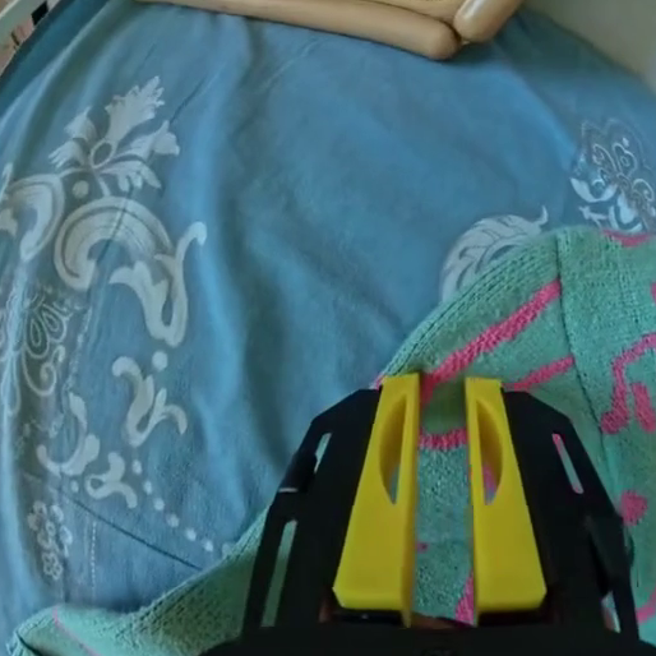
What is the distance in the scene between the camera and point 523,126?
0.285 metres

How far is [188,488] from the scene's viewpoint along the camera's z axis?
0.225 meters

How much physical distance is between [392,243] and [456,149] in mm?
108

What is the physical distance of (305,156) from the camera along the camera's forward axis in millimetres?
270

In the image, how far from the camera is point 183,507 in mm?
221

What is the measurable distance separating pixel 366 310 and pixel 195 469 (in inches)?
6.19

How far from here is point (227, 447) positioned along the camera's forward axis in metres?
0.229

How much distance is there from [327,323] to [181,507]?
0.160 m

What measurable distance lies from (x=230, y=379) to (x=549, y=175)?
313 millimetres

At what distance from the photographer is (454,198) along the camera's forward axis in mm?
263

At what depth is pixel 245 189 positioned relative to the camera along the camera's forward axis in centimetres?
26.3

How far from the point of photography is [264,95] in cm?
27.9

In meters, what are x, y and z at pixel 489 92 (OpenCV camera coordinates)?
(0.137, -0.240, 0.293)

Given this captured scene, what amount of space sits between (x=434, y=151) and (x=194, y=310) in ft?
0.719

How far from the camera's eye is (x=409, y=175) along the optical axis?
267 millimetres

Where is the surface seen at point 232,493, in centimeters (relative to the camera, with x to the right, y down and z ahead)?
(-6.7, 10.3, 22.0)

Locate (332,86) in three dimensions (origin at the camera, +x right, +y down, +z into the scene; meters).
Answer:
(-0.010, -0.211, 0.285)
